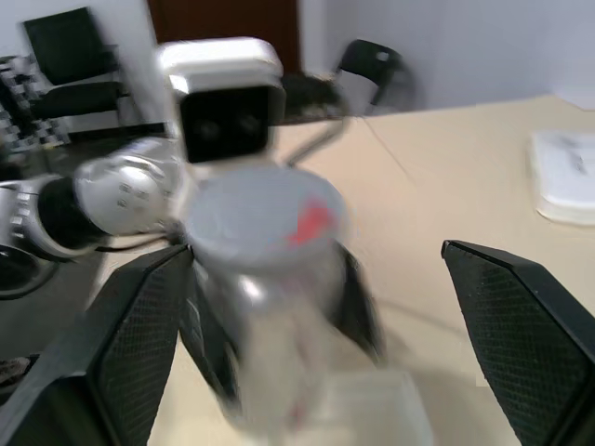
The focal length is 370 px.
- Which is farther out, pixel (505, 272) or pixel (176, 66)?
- pixel (176, 66)
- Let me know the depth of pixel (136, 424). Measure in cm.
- roughly 6.5 centimetres
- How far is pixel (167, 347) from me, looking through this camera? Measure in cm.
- roughly 8.1 centimetres
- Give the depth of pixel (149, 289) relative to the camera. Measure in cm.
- roughly 7.3 centimetres
